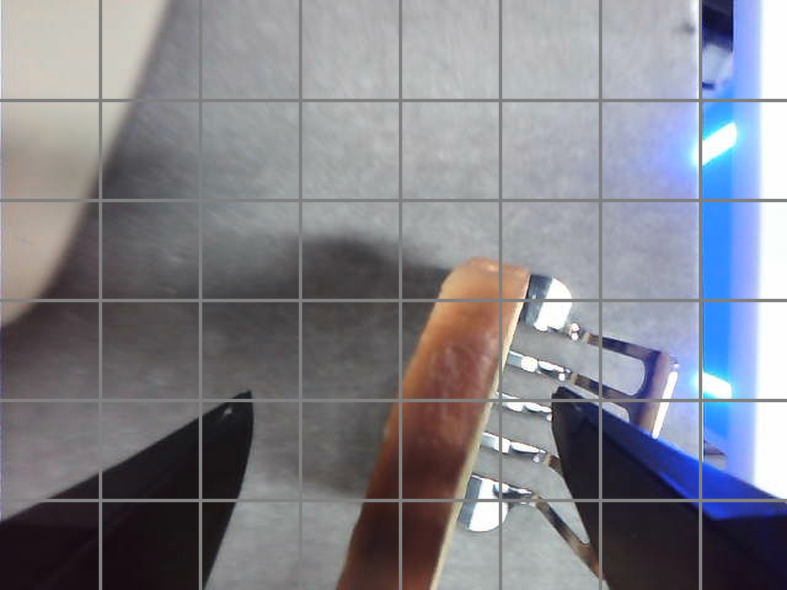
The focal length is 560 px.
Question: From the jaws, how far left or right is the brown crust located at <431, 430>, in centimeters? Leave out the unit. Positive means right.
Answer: +0.6

